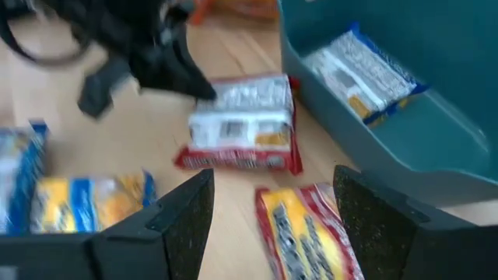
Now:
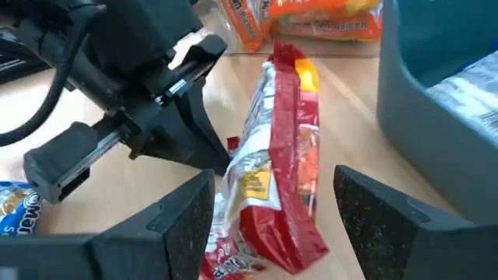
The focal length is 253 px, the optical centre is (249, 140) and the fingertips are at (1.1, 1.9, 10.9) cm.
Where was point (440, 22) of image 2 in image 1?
[315, 13]
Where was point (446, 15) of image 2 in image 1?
[318, 8]
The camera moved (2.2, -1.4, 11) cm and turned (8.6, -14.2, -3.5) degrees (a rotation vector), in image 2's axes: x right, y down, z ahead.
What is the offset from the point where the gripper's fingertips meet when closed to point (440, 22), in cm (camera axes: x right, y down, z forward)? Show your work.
Same point in image 1: (315, 13)
Lens distortion: small
With the camera's turn undone = (315, 13) rotated by (-8.6, 14.2, 3.5) degrees = (389, 54)
Shift in x = 389 - 440 = -51 px
Pixels from centre = 389 - 249 = 140 px
Depth = (focal length * move right - pixels from centre * move ahead) / shift = (253 * 2.2 - 140 * 11) / (-51) = (556.6 - 1540) / (-51) = -983.4 / (-51) = 19.3 cm
Right of the camera ≈ 14.8 cm
Down from the camera ≈ -9.1 cm
From the fingertips = (right, down, depth) - fingertips = (14.8, -9.1, 19.3) - (1.1, 1.9, 10.9) = (13.7, -11.0, 8.4) cm
If I closed now, would that point be between the fingertips? no
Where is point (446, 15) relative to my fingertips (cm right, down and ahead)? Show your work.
Same point in image 1: (318, 8)
Lens distortion: small
With the camera's turn undone = (318, 8) rotated by (-8.6, 14.2, 3.5) degrees = (392, 49)
Shift in x = 392 - 446 = -54 px
Pixels from centre = 392 - 249 = 143 px
Depth = (focal length * move right - pixels from centre * move ahead) / shift = (253 * 2.2 - 143 * 11) / (-54) = (556.6 - 1573) / (-54) = -1016.4 / (-54) = 18.8 cm
Right of the camera ≈ 14.9 cm
Down from the camera ≈ -9.5 cm
From the fingertips = (right, down, depth) - fingertips = (14.9, -9.5, 18.8) - (1.1, 1.9, 10.9) = (13.8, -11.4, 7.9) cm
If I closed now, would that point be between the fingertips? no
